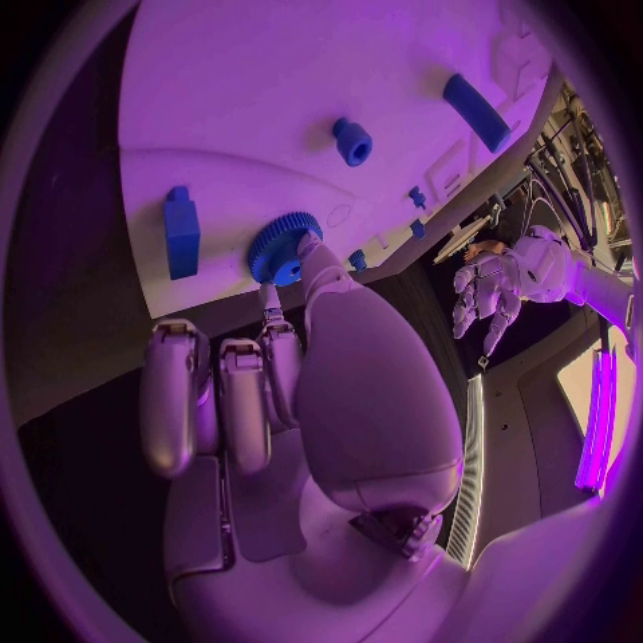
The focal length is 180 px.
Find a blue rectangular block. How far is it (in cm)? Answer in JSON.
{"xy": [181, 229], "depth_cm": 5.0}
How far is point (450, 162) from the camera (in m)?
0.124
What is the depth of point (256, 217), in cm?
9.5
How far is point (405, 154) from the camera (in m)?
0.105
